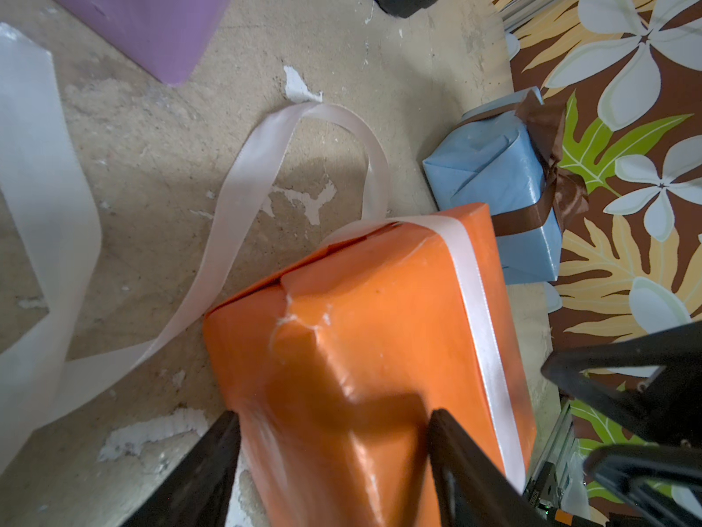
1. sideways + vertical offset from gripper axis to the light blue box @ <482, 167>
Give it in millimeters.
right 115 millimeters and up 44 millimeters
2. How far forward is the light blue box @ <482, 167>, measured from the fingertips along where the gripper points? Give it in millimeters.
roughly 180 millimeters
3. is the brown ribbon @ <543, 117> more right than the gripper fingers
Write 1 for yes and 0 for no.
1
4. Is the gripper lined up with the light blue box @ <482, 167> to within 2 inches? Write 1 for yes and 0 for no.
0
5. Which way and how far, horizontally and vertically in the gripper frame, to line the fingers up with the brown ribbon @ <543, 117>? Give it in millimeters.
right 152 millimeters and up 78 millimeters
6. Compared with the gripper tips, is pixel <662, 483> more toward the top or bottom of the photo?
bottom
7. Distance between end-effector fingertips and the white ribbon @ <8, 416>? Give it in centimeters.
roughly 9.6 centimeters
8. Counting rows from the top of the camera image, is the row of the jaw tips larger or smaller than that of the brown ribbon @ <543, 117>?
larger
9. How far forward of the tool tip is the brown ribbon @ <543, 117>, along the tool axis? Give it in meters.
roughly 0.177 meters
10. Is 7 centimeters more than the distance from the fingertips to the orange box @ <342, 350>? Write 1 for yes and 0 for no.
1
